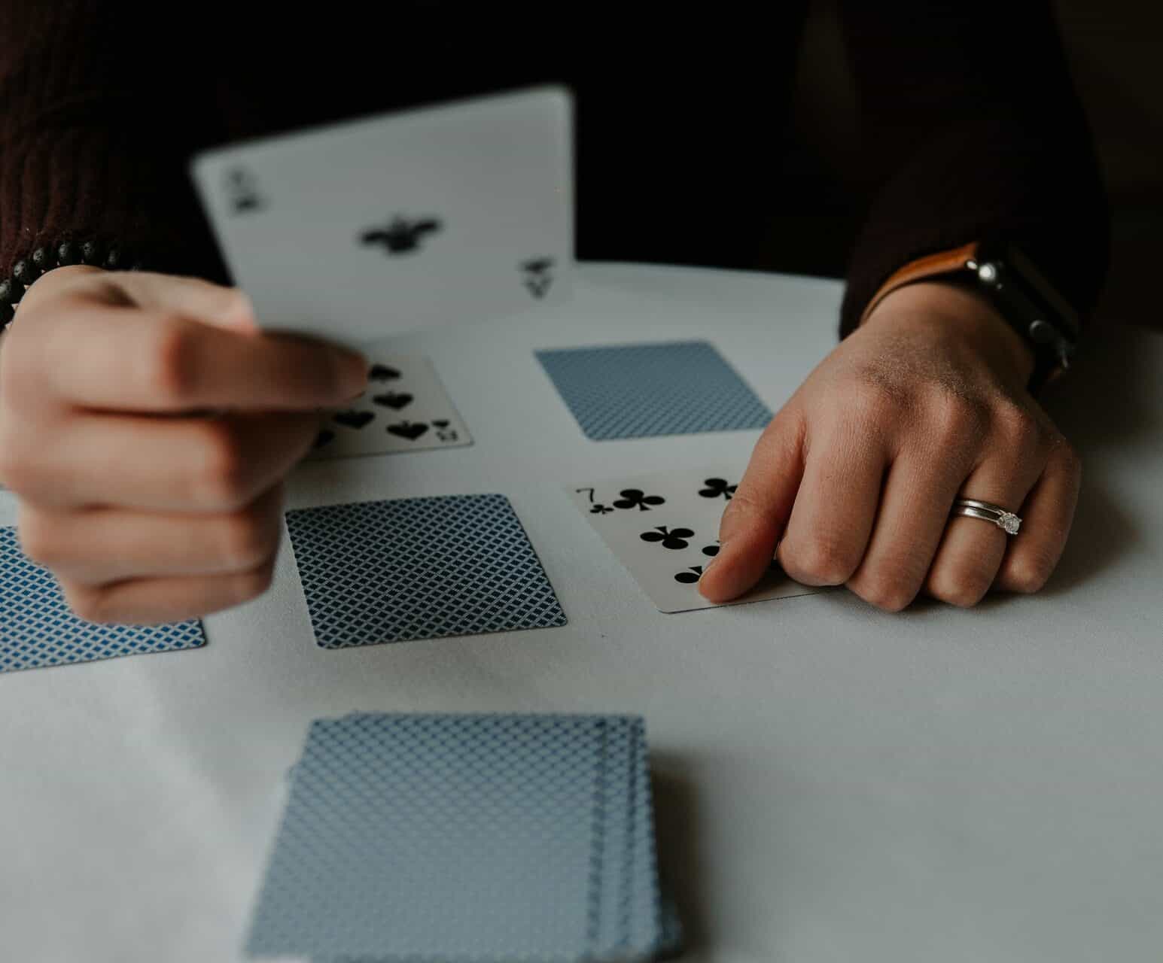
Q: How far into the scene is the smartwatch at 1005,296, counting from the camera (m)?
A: 0.586 m
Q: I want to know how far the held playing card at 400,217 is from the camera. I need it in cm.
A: 37.7 cm
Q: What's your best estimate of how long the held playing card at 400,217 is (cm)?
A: 7.9 cm
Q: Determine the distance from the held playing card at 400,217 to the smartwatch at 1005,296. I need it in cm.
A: 28.0 cm
